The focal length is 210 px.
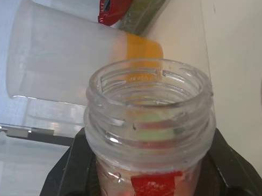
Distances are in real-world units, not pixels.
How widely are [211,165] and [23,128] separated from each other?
706 mm

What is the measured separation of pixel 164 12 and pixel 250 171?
1.376ft

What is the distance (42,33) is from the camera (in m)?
0.325

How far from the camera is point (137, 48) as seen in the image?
1.255ft

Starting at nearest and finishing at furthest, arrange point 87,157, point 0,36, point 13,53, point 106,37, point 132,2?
point 87,157
point 13,53
point 106,37
point 132,2
point 0,36

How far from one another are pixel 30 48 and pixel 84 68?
8.4 centimetres

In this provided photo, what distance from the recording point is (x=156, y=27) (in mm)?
459

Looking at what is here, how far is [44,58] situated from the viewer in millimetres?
317

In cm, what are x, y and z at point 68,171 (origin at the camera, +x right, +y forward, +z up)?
(-1.8, 5.9, -2.1)

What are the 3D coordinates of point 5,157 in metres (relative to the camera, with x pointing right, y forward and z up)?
(-0.190, 0.307, -0.091)

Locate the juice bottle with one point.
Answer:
(149,116)

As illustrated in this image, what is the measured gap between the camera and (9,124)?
0.661 meters

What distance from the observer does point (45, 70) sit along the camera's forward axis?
31.9cm

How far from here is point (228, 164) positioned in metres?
0.063

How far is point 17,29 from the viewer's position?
12.21 inches

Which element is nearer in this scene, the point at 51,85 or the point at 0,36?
the point at 51,85

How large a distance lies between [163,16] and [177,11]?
0.057 metres

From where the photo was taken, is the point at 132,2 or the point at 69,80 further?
the point at 132,2
